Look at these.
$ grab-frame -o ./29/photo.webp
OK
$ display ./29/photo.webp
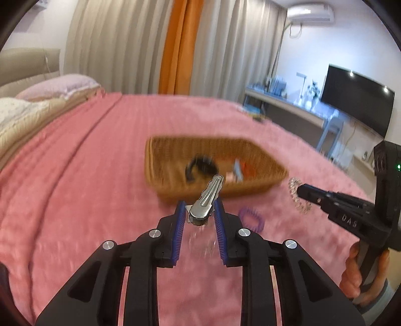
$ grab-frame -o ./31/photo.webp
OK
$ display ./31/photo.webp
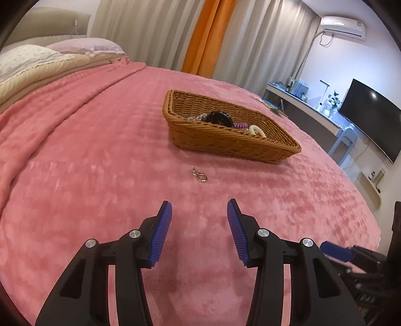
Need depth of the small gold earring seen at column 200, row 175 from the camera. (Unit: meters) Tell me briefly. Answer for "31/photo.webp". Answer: Looks like 0.220 m.
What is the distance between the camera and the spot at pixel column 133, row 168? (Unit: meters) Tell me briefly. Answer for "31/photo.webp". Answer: Around 0.192 m.
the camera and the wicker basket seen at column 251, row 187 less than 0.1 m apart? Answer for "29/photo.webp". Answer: no
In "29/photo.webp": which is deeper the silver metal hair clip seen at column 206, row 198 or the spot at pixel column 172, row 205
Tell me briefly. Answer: Farther: the spot at pixel column 172, row 205
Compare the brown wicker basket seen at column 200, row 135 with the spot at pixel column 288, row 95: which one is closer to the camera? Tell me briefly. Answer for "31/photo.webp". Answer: That would be the brown wicker basket seen at column 200, row 135.
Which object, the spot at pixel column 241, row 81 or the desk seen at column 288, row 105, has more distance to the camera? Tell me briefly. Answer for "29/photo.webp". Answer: The spot at pixel column 241, row 81, by depth.
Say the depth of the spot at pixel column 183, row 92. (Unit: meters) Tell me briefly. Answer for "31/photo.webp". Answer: Somewhere near 0.339 m.
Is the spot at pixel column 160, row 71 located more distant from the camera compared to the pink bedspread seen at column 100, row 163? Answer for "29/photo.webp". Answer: yes
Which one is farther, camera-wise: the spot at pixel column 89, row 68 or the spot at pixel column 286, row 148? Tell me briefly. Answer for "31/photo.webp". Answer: The more distant is the spot at pixel column 89, row 68.
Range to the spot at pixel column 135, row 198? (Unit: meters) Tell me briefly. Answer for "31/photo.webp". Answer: The camera is 0.158 m from the spot at pixel column 135, row 198.
